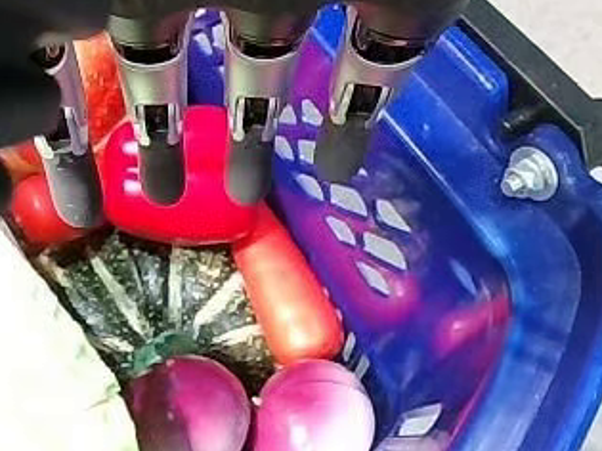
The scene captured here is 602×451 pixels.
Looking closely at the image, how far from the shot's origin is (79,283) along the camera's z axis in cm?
35.9

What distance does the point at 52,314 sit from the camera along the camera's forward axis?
230 millimetres

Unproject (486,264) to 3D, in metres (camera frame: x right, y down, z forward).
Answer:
(0.057, 0.013, 0.204)

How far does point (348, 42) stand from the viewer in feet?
0.431

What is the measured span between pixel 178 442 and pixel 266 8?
21.3 cm

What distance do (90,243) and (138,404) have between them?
0.147 metres

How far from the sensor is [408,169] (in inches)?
8.75

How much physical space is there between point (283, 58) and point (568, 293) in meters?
0.106

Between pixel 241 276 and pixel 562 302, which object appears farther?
pixel 241 276

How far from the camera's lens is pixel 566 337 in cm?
17.8

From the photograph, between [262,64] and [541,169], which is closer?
[262,64]

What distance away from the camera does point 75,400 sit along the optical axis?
0.717 feet

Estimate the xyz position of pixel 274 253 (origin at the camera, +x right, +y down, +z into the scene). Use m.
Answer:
(-0.016, 0.016, 0.366)

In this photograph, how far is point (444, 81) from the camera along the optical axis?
8.23 inches

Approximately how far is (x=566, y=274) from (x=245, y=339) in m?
0.210

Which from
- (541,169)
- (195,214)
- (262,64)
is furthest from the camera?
(195,214)

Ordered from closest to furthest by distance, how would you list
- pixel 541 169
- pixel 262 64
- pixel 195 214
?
pixel 262 64
pixel 541 169
pixel 195 214

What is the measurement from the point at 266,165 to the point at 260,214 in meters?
0.210

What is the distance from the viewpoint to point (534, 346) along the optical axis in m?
0.181

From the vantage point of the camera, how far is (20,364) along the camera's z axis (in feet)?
0.738

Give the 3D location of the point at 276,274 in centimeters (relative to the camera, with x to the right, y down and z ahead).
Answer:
(-1.4, 2.8, 35.9)

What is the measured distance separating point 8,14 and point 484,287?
182mm
